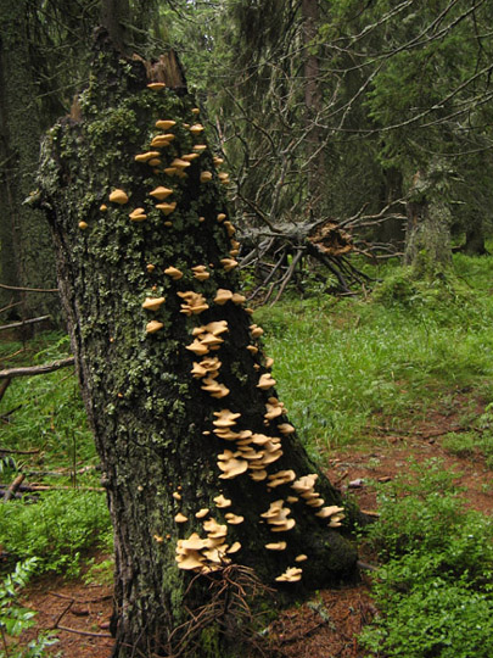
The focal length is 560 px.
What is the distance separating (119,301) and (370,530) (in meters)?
1.60

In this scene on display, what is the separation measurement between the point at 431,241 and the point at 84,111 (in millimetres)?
8355

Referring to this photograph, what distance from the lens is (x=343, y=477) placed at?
3.90m

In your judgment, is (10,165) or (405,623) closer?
(405,623)

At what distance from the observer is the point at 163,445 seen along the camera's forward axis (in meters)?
2.33

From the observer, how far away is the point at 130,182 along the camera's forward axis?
2.42 meters

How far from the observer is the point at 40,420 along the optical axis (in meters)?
5.43

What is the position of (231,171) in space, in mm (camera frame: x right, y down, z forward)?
(-278, -3034, 10682)

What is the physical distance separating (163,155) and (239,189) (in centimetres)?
582

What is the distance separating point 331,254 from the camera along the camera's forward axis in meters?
8.72

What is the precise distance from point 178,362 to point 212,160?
38.0 inches

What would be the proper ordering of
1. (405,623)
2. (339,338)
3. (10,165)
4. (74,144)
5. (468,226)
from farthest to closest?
(468,226), (10,165), (339,338), (74,144), (405,623)

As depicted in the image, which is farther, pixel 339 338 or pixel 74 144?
pixel 339 338

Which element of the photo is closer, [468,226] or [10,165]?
[10,165]

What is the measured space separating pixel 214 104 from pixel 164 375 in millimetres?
11795

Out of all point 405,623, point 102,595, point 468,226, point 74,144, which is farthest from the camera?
point 468,226

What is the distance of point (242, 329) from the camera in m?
2.54

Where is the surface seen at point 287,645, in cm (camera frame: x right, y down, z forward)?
(16, 119, 216)

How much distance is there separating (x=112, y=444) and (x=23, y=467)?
2722 millimetres

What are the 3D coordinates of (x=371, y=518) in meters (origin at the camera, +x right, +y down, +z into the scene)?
(0.67, 1.00, 2.98)

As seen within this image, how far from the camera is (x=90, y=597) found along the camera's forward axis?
3029 mm

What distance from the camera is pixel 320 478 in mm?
2793

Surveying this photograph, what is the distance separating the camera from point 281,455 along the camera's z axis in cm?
247
